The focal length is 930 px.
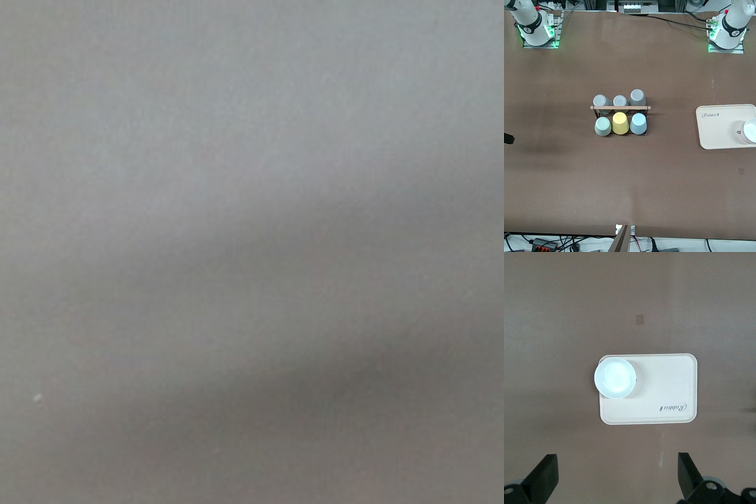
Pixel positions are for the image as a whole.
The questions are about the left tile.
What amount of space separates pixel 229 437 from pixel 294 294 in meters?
0.084

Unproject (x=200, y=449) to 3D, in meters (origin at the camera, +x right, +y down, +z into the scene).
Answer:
(-0.027, 0.106, 0.486)

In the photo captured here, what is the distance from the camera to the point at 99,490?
491mm

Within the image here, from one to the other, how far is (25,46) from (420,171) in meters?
0.205

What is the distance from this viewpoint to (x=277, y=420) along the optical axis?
1.586ft

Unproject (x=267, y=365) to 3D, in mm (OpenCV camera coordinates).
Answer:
(8, 60, 481)

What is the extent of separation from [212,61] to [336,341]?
0.153 meters

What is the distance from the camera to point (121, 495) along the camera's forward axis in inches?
19.31

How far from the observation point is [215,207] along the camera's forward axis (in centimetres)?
47.3

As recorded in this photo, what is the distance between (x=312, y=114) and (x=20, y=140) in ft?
0.482

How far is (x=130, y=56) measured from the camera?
46.8 cm

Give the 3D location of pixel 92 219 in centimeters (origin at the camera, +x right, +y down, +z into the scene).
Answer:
(-8.1, -1.6, 47.7)

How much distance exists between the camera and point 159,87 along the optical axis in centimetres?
46.9

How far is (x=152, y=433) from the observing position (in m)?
0.486

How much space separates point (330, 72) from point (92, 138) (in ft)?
0.399

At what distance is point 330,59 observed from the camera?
0.465 metres

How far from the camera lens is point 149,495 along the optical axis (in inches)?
19.28

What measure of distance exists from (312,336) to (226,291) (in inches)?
1.98
